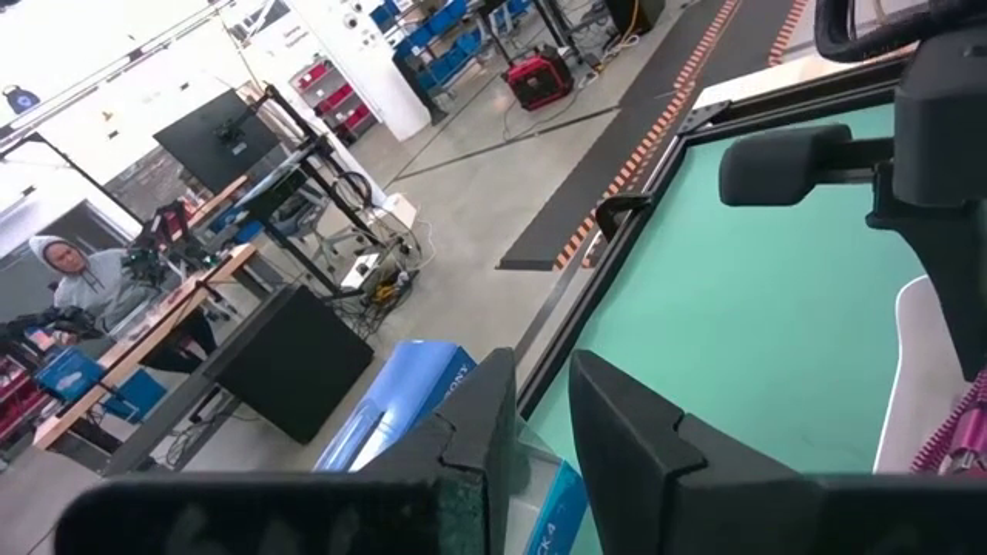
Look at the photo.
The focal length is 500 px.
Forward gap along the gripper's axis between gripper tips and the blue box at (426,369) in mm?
194
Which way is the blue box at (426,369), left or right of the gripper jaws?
left
